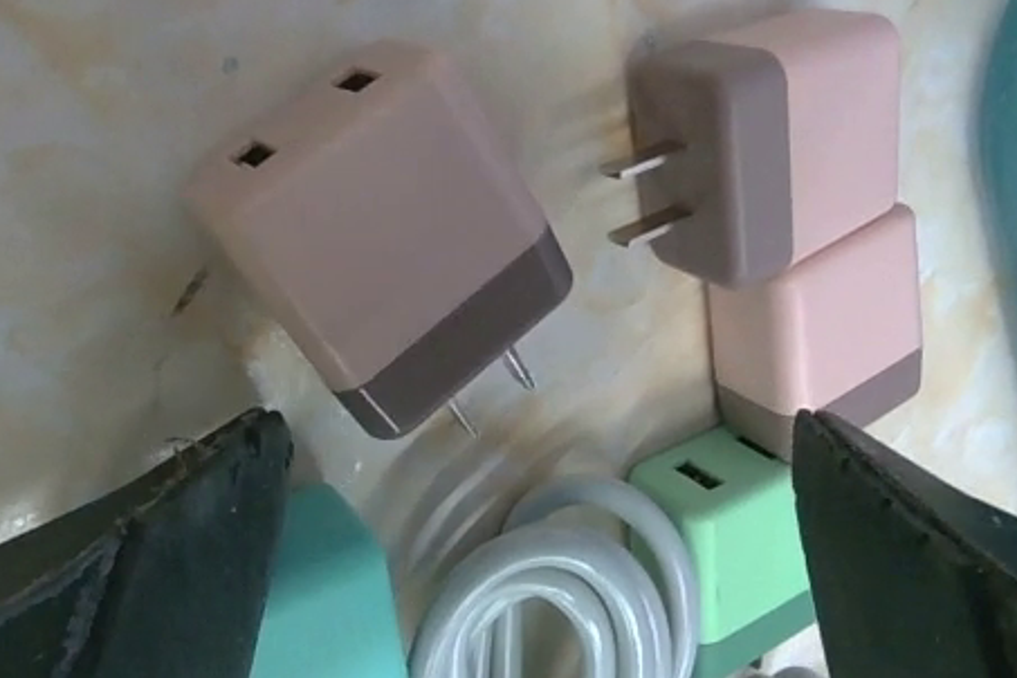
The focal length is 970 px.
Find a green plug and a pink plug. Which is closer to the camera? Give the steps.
Green plug: pixel (726, 542), depth: about 19.5 cm
Pink plug: pixel (378, 234), depth: about 13.2 cm
Comparison: 13.2 < 19.5
Closer: pink plug
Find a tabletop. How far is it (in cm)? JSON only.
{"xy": [19, 37], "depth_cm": 12.5}
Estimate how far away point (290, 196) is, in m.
0.126
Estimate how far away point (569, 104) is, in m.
0.173
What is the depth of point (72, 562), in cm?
8.6
